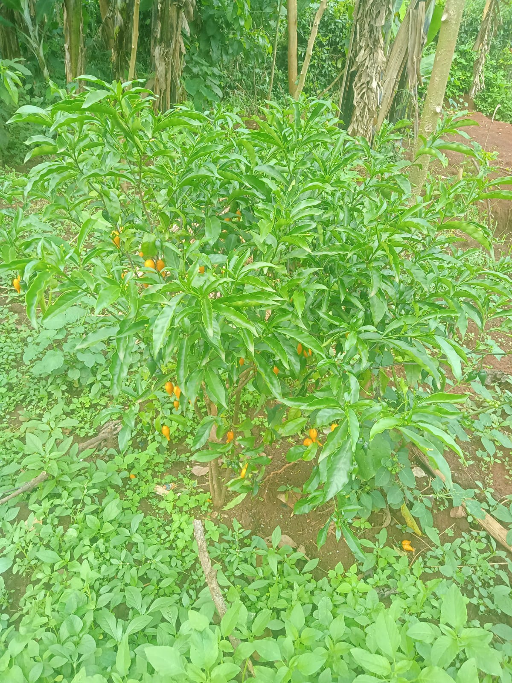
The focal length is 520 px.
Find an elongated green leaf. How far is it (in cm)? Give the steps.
Pixel: (164, 323)
Opposite edges: (153, 354), (177, 293)
Apparent size = √((177 − 153)² + (354 − 293)²) = 66 px
Physical size ≈ 15.0 cm
Depth = focal length × physical size / apparent size = 520 × 15.0 / 66 = 118.2 cm
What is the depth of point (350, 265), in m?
1.575
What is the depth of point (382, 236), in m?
1.522
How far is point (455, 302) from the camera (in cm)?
157.5
